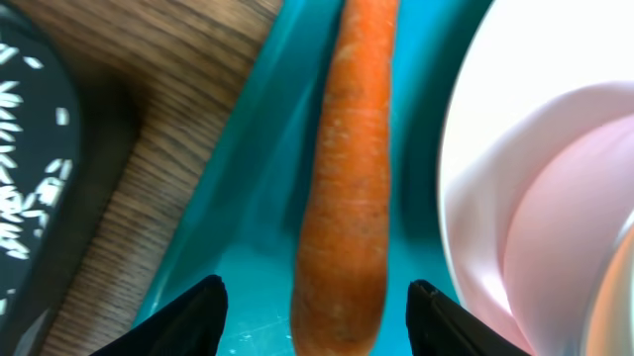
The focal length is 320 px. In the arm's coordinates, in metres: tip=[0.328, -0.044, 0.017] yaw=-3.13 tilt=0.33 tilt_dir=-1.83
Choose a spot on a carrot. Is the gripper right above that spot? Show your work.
Carrot: at (340, 288)
Spot straight below the gripper: (314, 292)
Offset right in the picture ≈ 0.006 m
Offset up in the picture ≈ 0.006 m
Picture right, in the arm's axes = (cos(yaw), sin(yaw)) = (cos(-3.13), sin(-3.13)) = (-1.000, -0.012)
Picture up, in the arm's axes = (-sin(yaw), cos(yaw)) = (0.012, -1.000)
Move = offset right × picture right + offset up × picture up = 0.006 × (-1.000, -0.012) + 0.006 × (0.012, -1.000) = (-0.006, -0.006) m
New position = tip + move = (0.328, -0.044) + (-0.006, -0.006) = (0.322, -0.050) m
Distance to move = √((-0.006)² + (-0.006)²) = 0.008 m
Lined up (within 0.02 m)? 0.008 < 0.02, so yes
